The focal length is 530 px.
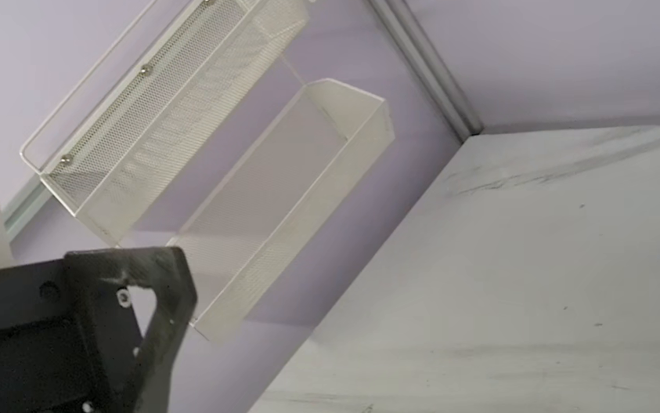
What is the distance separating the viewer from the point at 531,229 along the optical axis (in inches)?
24.93

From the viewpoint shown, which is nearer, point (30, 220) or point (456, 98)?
point (30, 220)

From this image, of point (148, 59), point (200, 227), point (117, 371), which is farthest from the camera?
point (200, 227)

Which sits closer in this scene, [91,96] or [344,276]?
[91,96]

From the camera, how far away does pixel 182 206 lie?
670 millimetres

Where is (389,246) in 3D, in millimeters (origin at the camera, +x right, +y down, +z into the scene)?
(76, 56, 781)

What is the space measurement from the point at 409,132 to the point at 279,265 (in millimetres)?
335

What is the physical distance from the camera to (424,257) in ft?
2.33

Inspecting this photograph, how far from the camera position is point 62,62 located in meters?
0.59

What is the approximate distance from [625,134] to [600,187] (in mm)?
76

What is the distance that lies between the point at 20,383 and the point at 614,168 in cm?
61.5

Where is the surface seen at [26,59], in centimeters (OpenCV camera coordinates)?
(-35.0, -16.1, 56.9)

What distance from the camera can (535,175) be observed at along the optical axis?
69.6 cm

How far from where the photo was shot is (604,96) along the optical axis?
2.294 feet

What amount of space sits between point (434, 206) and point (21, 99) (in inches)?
21.65

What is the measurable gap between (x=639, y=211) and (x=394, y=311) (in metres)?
0.25

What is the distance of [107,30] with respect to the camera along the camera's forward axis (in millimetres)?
614

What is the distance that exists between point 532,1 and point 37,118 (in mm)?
572

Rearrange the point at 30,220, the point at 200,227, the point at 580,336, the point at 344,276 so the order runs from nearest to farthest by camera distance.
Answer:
the point at 580,336
the point at 30,220
the point at 200,227
the point at 344,276

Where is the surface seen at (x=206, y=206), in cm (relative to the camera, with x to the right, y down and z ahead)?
(-16.4, 0.0, 67.6)

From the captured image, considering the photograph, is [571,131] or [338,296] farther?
[338,296]

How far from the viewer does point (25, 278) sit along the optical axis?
0.17 m

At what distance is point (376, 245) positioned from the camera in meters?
0.84
